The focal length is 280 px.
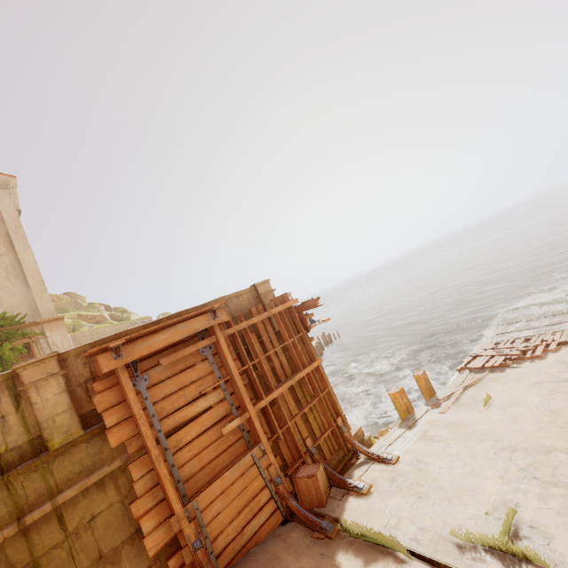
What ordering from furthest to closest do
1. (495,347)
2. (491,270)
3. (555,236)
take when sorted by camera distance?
(555,236), (491,270), (495,347)

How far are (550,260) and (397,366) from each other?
89.3ft

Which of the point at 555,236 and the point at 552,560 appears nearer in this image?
the point at 552,560

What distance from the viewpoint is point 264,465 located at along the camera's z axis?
243 inches

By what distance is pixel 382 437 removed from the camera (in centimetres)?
847

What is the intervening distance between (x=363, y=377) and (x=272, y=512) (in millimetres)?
16797

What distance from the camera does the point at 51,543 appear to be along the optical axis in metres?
4.25

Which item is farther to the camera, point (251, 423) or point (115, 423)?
point (251, 423)

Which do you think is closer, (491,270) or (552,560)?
(552,560)

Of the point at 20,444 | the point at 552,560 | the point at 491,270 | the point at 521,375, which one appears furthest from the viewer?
the point at 491,270

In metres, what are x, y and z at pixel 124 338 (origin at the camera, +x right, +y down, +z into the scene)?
(-2.86, 0.98, 5.09)

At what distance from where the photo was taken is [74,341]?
66.8ft

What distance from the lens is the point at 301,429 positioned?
7402mm

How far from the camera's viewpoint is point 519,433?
6672 mm

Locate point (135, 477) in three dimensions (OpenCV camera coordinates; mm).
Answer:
(-2611, 3390, 4988)

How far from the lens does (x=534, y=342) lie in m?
13.4

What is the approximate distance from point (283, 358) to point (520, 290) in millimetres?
29597

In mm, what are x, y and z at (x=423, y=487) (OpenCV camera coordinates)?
(2830, 4124, 5750)

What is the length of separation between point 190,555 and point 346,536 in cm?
276

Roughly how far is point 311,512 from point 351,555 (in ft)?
4.61

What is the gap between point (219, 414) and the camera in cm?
623

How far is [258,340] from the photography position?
25.1 feet

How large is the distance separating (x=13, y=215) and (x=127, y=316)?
2018 centimetres
